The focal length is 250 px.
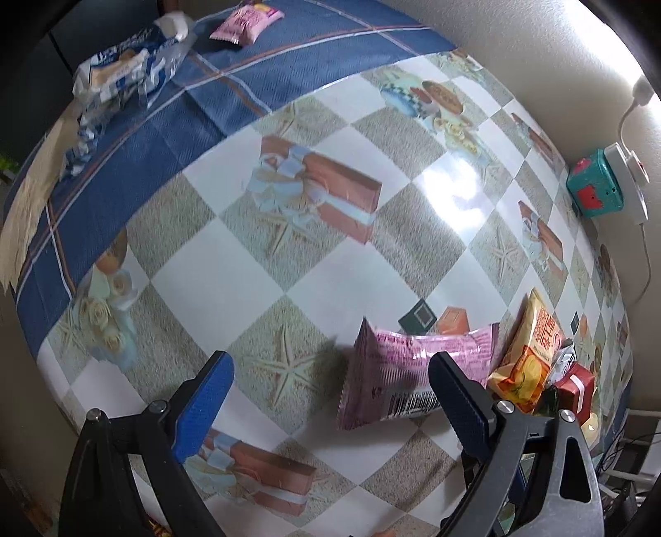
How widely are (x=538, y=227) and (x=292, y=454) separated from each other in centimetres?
30.5

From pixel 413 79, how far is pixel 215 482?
1.311 ft

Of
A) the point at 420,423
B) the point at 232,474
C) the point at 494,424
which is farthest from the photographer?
the point at 420,423

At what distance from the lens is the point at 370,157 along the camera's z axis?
0.558 ft

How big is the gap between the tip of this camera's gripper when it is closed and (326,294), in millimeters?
36

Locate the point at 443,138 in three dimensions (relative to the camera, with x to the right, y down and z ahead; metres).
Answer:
(0.103, -0.132, 0.187)

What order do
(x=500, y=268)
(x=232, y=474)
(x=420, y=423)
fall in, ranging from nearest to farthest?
(x=232, y=474)
(x=420, y=423)
(x=500, y=268)

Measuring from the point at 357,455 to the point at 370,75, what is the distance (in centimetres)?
32.3

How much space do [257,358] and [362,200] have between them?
122 mm

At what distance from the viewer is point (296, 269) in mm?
152

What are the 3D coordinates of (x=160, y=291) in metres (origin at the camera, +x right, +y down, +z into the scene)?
(-0.107, 0.005, 0.135)

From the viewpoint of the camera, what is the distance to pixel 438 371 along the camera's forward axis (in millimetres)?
102

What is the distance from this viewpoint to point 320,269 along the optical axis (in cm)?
15.4

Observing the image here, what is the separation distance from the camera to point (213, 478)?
122 mm

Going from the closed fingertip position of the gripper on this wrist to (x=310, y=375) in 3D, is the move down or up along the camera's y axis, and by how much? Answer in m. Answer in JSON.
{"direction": "down", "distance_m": 0.020}

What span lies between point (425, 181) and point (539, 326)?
0.152 metres

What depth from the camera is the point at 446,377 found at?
0.305ft

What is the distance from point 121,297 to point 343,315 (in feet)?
0.496

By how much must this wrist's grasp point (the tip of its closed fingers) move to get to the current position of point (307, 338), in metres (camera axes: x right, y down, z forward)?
(-0.012, -0.003, 0.017)

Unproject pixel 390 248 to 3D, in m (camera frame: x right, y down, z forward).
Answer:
(0.041, -0.024, 0.164)

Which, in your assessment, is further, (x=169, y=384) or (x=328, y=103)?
(x=328, y=103)

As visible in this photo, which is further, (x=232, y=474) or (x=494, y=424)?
(x=232, y=474)

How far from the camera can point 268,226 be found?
152 mm

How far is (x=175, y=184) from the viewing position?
5.64 inches

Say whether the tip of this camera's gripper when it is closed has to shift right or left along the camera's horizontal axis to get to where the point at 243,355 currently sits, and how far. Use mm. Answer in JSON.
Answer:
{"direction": "left", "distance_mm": 50}

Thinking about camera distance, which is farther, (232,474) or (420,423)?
(420,423)

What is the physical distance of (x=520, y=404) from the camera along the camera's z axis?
5.39 inches
